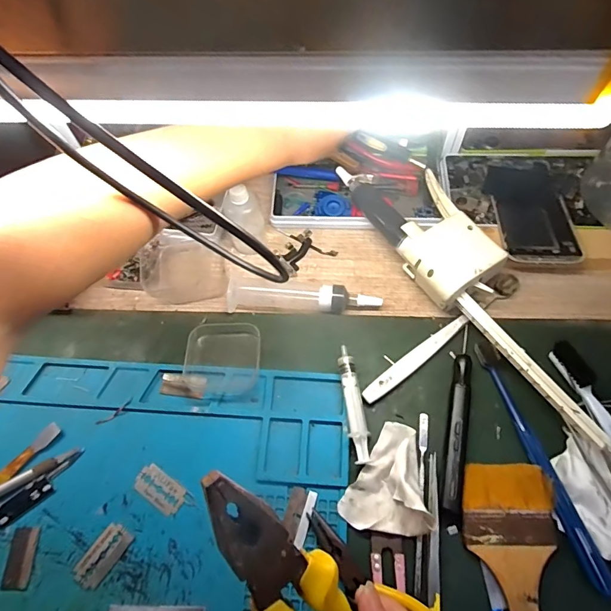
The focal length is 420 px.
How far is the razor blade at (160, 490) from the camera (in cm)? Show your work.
Edges: (139, 472), (181, 506)
Physical size across the line of sight ≈ 4.2 cm
Size in the image = √((181 - 139)² + (506 - 472)²) = 54 px
Depth = focal length × physical size / size in the image = 420 × 4.2 / 54 = 32.7 cm
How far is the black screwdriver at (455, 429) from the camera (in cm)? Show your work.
Edges: (462, 352), (449, 526)
Physical size across the line of sight ≈ 13.8 cm
Size in the image = √((462 - 449)² + (526 - 352)²) = 174 px
Depth = focal length × physical size / size in the image = 420 × 13.8 / 174 = 33.3 cm
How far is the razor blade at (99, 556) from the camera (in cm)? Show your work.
Edges: (125, 528), (79, 585)
Physical size across the line of sight ≈ 5.3 cm
Size in the image = √((125 - 79)² + (585 - 528)²) = 73 px
Depth = focal length × physical size / size in the image = 420 × 5.3 / 73 = 30.5 cm
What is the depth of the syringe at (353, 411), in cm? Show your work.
Edges: (344, 345), (363, 464)
Physical size across the line of sight ≈ 9.7 cm
Size in the image = √((363 - 344)² + (464 - 345)²) = 121 px
Depth = focal length × physical size / size in the image = 420 × 9.7 / 121 = 33.7 cm
